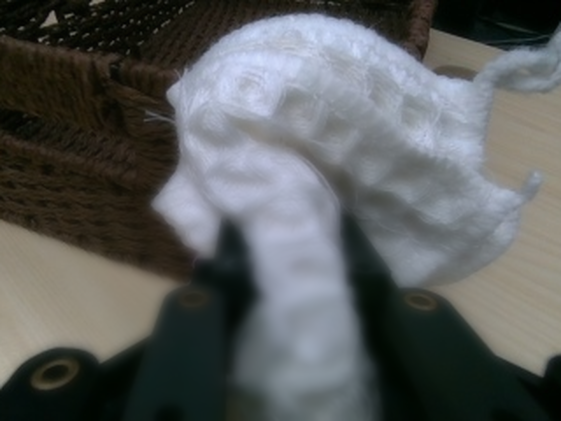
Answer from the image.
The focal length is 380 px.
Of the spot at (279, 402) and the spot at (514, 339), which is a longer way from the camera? The spot at (514, 339)
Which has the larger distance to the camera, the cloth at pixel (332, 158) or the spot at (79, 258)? The spot at (79, 258)
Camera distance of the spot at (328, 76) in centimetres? Roughly 7.7 centimetres
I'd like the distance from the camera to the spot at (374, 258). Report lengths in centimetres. Roughly 8.2 centimetres
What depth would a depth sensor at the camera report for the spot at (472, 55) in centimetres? Roughly 39.3 centimetres
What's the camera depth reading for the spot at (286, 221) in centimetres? Roughly 7.9 centimetres
